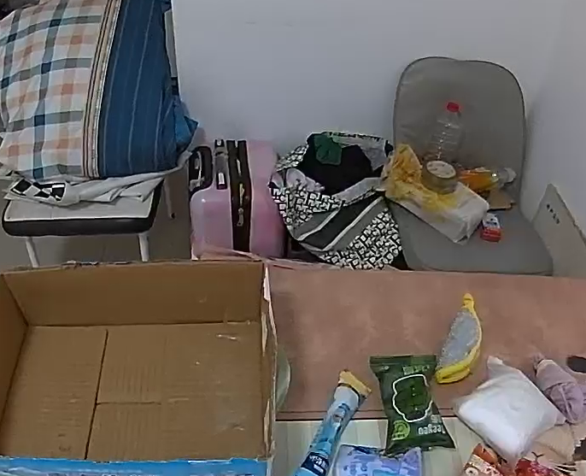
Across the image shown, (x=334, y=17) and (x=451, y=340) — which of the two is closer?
(x=451, y=340)

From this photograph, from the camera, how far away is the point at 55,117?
4.024 ft

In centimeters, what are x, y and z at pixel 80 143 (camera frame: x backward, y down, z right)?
(-123.9, -26.0, -52.1)

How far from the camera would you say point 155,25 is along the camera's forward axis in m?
1.314

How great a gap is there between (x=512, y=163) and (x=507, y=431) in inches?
41.21

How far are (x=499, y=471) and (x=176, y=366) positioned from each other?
39.7cm

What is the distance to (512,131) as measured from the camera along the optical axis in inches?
53.78

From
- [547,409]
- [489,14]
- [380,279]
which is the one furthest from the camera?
[489,14]

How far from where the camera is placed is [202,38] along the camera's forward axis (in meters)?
1.262

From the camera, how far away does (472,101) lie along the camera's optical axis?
132.5 centimetres

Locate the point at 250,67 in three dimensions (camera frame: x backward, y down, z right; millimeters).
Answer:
(-1323, -450, -99)

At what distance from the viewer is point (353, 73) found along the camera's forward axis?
1.345 meters

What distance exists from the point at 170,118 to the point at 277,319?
0.798 meters

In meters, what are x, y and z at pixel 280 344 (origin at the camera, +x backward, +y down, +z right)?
(-0.651, 0.134, -0.015)

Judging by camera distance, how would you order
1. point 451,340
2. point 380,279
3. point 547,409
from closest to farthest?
point 547,409 → point 451,340 → point 380,279

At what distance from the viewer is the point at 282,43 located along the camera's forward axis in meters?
1.281

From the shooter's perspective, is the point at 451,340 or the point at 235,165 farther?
the point at 235,165

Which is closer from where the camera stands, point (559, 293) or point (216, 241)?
point (559, 293)

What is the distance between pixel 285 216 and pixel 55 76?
0.694m

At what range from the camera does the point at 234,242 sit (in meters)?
1.313

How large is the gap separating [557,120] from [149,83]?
1050 millimetres

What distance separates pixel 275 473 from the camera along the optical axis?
0.521 m

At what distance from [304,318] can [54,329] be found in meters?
0.334
